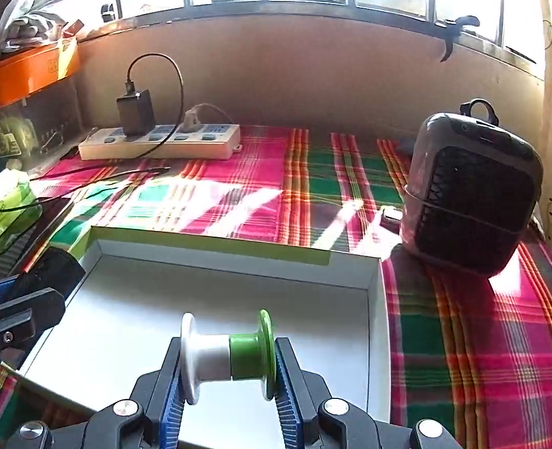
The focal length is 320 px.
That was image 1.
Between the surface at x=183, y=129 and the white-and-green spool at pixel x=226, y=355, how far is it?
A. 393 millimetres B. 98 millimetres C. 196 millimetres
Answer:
A.
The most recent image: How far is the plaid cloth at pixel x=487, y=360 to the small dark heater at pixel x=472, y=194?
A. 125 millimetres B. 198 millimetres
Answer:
A.
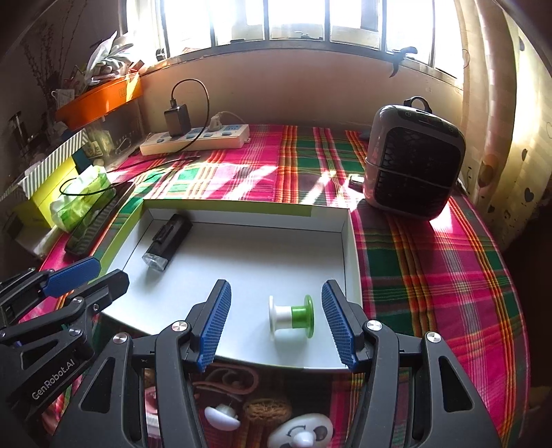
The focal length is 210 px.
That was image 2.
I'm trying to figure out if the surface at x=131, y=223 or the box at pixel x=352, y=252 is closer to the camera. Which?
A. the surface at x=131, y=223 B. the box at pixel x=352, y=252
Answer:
B.
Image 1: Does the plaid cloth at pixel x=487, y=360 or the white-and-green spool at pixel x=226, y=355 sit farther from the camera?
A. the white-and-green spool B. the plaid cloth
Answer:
B.
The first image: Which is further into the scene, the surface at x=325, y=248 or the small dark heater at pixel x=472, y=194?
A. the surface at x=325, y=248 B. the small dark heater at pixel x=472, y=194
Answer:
A.
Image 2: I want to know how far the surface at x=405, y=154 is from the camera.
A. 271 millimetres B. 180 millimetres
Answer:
B.
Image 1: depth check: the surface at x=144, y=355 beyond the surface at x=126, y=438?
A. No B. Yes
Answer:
B.
